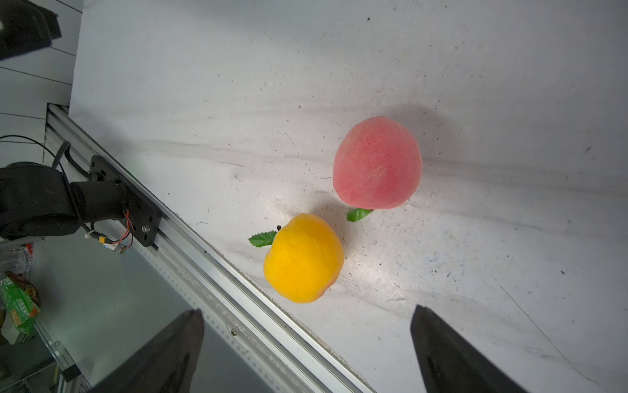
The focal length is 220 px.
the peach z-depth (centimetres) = 15.8
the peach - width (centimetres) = 6.7
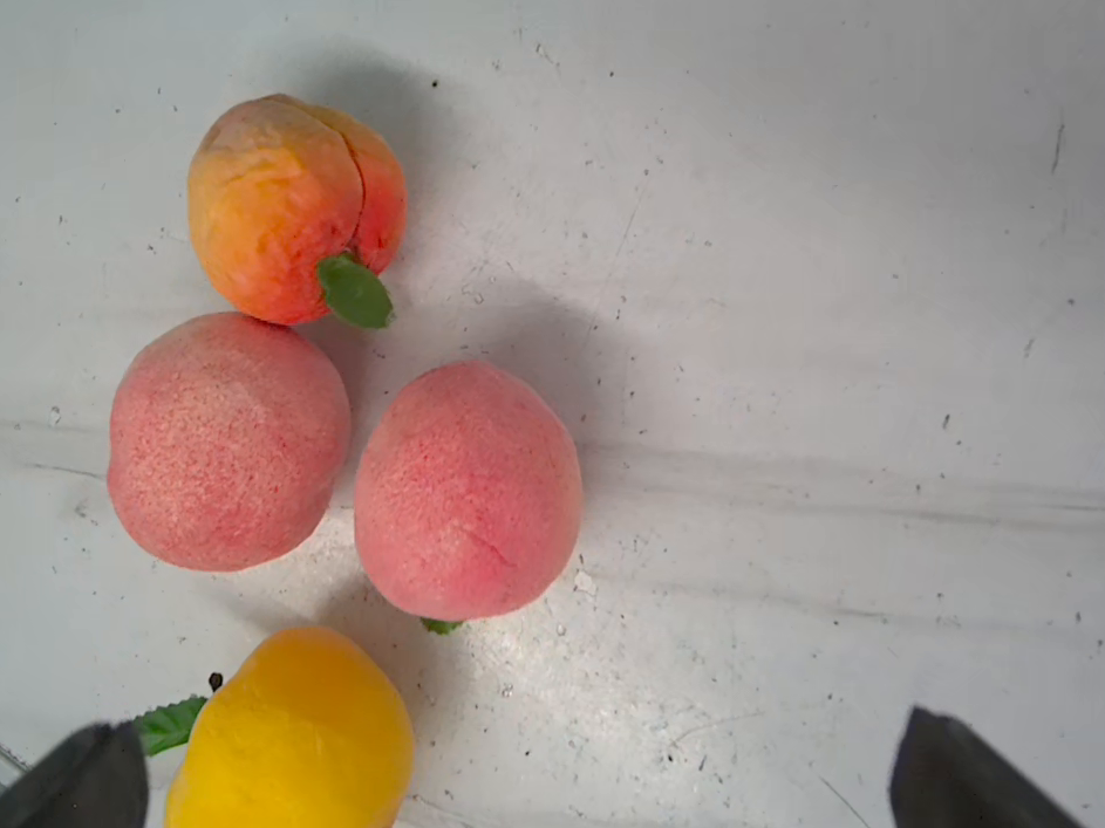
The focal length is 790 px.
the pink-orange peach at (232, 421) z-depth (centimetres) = 23.7
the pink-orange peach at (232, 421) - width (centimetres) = 6.9
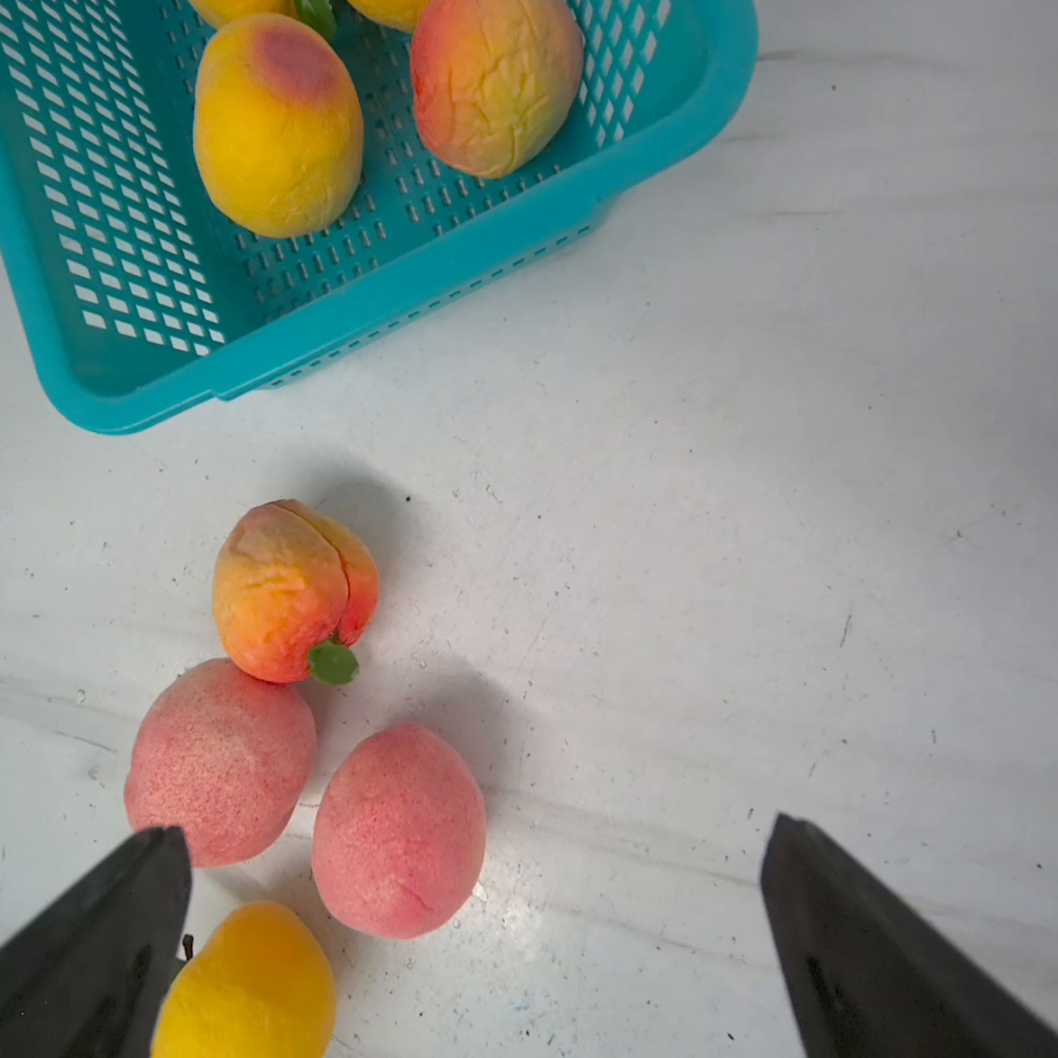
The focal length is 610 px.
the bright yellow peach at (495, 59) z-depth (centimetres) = 23.1
